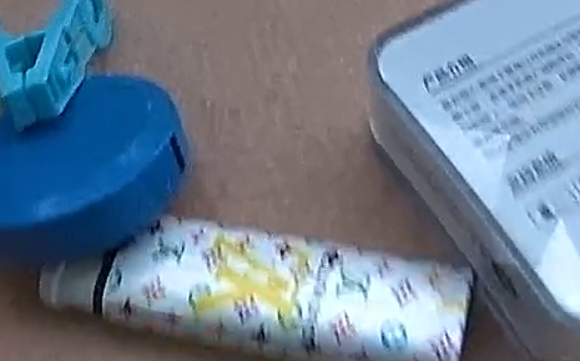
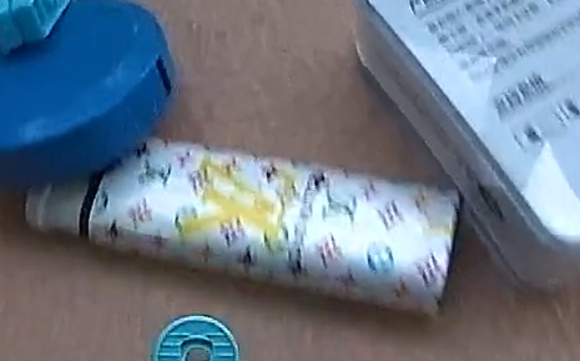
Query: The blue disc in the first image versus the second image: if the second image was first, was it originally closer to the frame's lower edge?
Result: no
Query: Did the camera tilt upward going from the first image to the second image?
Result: no
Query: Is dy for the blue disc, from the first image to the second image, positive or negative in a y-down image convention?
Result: negative
